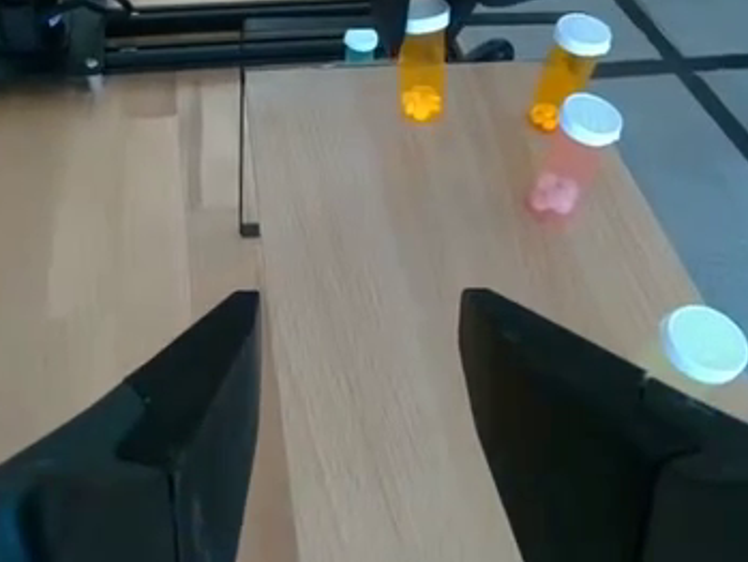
Q1. how far should the hand go to the side and up or down to be in front of the white-capped bottle at (706, 344)
A1. Right 12 cm, down 6 cm

Q2. Please report the left/right offset of the orange medicine bottle at (423, 76) from the gripper.
A2. Right 5 cm

Q3. Compute the depth of the white-capped bottle at (706, 344) in camera coordinates.
A3. 22 cm

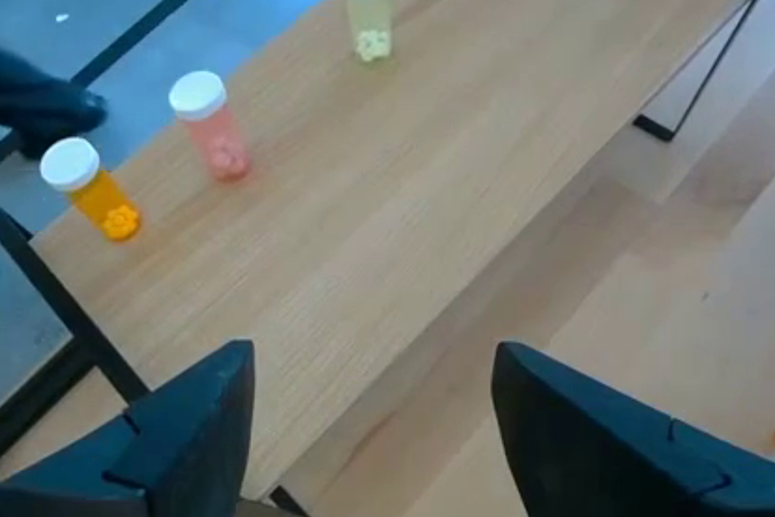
Q4. how far should the hand go to the side and up or down to be in front of the pink bottle at (210, 124)
A4. Left 6 cm, up 2 cm

Q5. Please report the left/right offset of the orange bottle at (102, 193) from the gripper.
A5. Left 12 cm

Q6. Compute the depth of the pale yellow bottle at (365, 2) in camera coordinates.
A6. 32 cm

